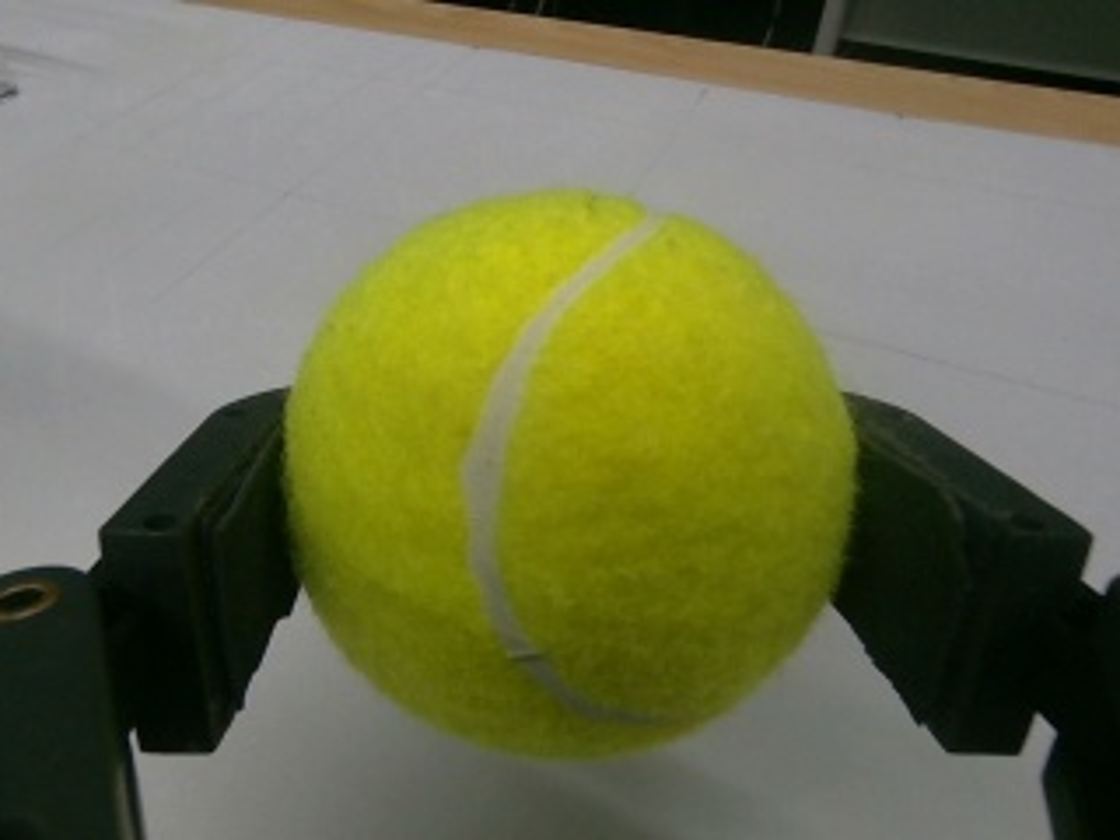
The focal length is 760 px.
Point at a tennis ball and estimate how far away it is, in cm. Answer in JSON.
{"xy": [568, 467], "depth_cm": 5.3}
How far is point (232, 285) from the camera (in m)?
0.252
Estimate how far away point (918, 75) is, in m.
0.366
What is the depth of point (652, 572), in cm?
5.4
